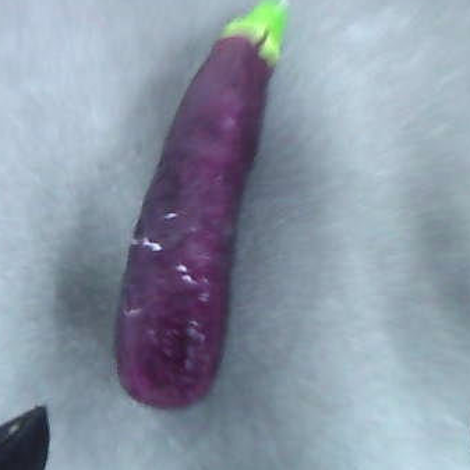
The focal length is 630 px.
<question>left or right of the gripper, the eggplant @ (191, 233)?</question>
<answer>Left</answer>
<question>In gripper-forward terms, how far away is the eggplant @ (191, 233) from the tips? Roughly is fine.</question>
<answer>0.10 m</answer>
